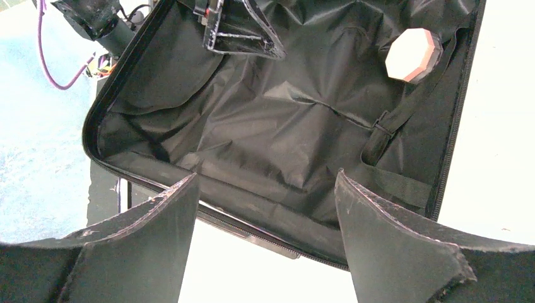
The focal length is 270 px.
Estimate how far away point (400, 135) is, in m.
0.345
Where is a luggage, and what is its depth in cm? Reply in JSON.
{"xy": [313, 140], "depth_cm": 34.3}
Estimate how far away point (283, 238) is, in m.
0.237
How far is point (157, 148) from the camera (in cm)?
42.2
